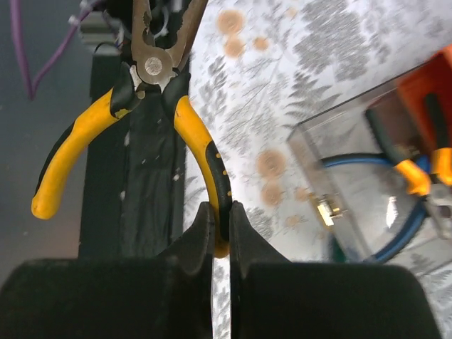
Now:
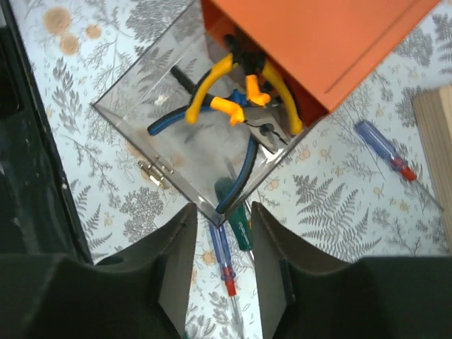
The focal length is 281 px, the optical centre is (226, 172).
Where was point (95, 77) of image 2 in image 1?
[248, 85]
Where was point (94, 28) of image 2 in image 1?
[262, 40]
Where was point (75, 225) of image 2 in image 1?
[176, 220]
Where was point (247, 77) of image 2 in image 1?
[442, 149]
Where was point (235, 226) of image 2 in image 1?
hidden
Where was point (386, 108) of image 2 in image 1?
out of view
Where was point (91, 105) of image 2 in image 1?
[234, 109]
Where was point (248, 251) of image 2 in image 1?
hidden
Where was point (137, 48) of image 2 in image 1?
[297, 73]
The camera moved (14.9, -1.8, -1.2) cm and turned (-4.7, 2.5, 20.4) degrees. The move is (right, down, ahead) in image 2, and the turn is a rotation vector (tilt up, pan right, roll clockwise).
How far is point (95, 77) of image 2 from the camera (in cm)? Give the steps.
In image 1: (248, 85)
Lens distortion: small
Without the rotation = (248, 85) rotated by (4.7, -2.5, -20.4) degrees = (200, 59)
Disparity in x = 200 - 95 = 105 px
Pixels from centre = 200 - 226 = -26 px
Depth = (focal length * move right - pixels from centre * move ahead) / disparity = (281 * 14.9 - (-26) * (-1.2)) / 105 = (4186.9 - 31.2) / 105 = 4155.7 / 105 = 39.6 cm
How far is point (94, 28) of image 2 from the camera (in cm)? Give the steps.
In image 1: (262, 40)
Lens distortion: small
Without the rotation = (262, 40) rotated by (4.7, -2.5, -20.4) degrees = (197, 9)
Disparity in x = 197 - 94 = 103 px
Pixels from centre = 197 - 226 = -29 px
Depth = (focal length * move right - pixels from centre * move ahead) / disparity = (281 * 14.9 - (-29) * (-1.2)) / 103 = (4186.9 - 34.8) / 103 = 4152.1 / 103 = 40.3 cm
